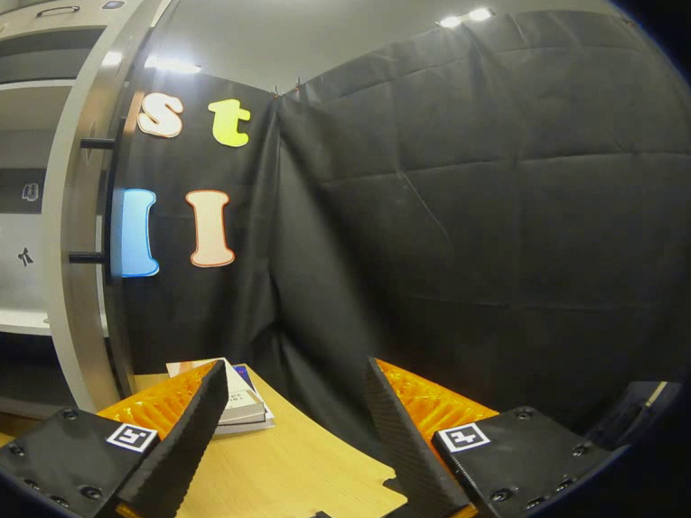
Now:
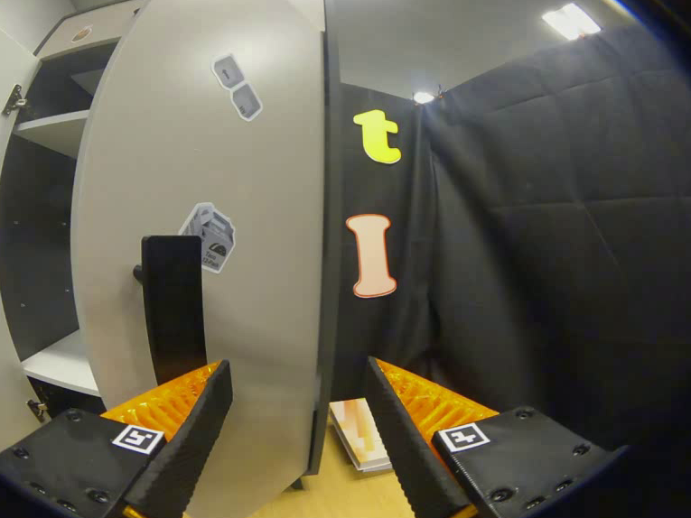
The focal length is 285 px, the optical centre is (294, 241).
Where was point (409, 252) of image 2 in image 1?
[251, 228]
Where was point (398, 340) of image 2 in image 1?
[245, 313]
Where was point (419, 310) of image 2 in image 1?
[262, 284]
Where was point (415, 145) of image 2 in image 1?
[267, 132]
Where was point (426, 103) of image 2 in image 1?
[284, 94]
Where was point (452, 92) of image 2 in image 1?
[307, 84]
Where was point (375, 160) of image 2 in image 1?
[222, 143]
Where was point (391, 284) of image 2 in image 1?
[229, 256]
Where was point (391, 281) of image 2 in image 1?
[229, 252]
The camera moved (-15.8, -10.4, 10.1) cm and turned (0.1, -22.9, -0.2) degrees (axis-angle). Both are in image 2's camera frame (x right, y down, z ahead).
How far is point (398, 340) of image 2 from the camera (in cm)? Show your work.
In image 1: (245, 313)
Lens distortion: too large to triangulate
Depth by eye ≈ 93.7 cm
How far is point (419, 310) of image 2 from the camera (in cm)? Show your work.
In image 1: (262, 284)
Lens distortion: too large to triangulate
Depth by eye ≈ 95.4 cm
